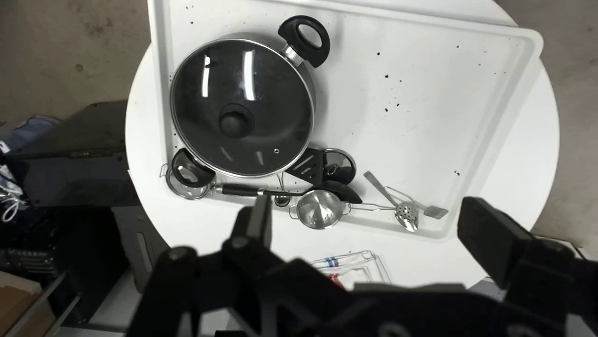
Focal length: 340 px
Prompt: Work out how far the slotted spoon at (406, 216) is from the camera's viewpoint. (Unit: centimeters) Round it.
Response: 71

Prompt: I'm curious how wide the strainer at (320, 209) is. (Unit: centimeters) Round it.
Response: 9

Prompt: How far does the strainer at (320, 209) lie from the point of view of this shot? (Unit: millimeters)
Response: 697

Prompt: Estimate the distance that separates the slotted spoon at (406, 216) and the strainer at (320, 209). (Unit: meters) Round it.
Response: 0.18

